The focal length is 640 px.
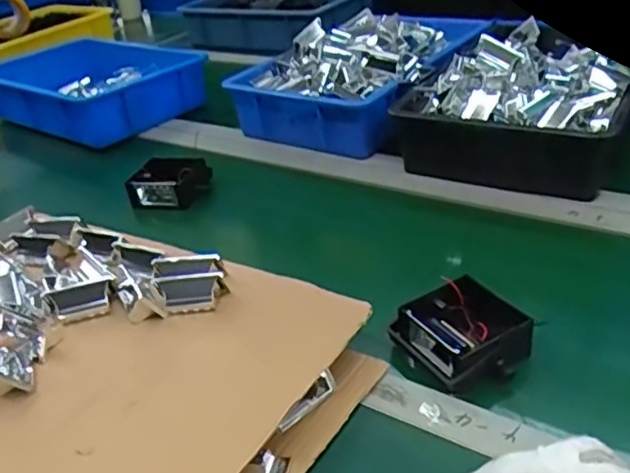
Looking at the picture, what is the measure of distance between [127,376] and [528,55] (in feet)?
2.210

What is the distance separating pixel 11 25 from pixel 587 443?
68.52 inches

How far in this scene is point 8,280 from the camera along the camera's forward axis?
2.068ft

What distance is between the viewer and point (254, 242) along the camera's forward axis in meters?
1.044

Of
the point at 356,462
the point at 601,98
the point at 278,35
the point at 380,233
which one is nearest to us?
the point at 356,462

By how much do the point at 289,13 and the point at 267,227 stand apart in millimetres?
626

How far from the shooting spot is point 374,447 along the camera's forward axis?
19.07 inches

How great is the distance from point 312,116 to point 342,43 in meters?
0.207

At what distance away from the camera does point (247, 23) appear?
1.488m

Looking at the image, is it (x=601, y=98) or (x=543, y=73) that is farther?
(x=543, y=73)

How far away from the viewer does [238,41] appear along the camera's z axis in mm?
1490

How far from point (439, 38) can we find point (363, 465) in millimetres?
829

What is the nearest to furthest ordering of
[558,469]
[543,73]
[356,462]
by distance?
[558,469]
[356,462]
[543,73]

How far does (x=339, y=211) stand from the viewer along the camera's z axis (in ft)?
3.499

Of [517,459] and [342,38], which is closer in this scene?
[517,459]

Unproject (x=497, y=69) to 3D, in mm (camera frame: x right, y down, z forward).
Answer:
(253, -232, 885)

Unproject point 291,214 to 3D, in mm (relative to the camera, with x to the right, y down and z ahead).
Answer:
(-38, -35, 1042)

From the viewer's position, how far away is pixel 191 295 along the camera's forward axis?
59.0cm

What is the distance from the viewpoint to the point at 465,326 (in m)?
0.579

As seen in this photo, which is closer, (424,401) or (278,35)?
(424,401)

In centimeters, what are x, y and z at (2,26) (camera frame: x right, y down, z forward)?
(-80.0, -53.6, 163.5)

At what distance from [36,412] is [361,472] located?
0.260 m

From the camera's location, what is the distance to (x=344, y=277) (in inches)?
45.16
